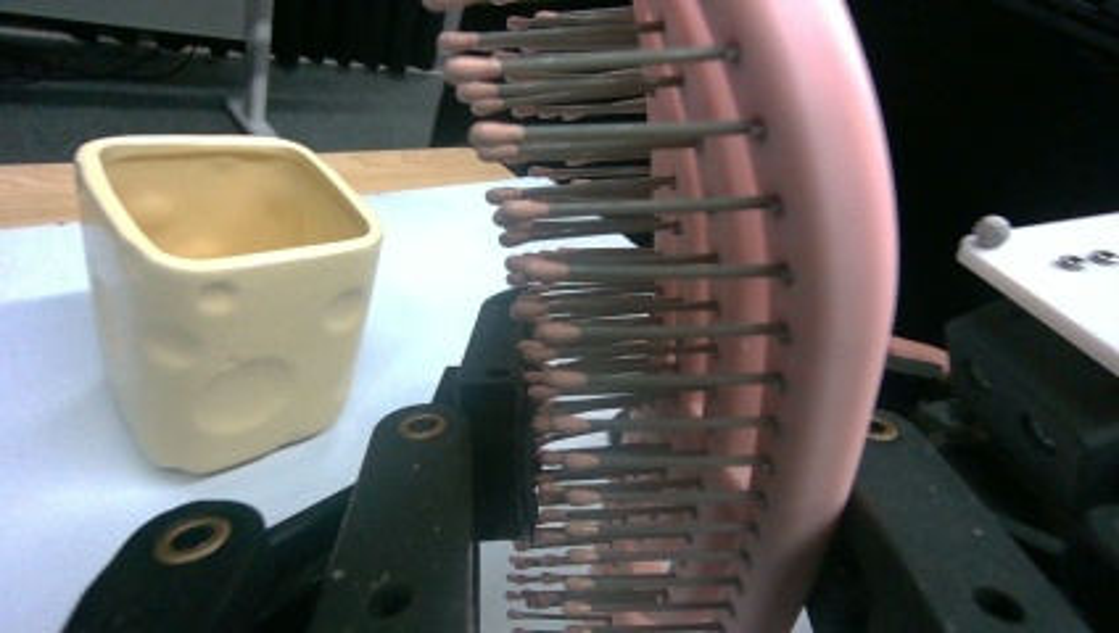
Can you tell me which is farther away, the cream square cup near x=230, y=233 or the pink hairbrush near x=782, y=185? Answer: cream square cup
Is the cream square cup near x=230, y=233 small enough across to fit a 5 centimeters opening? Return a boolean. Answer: False
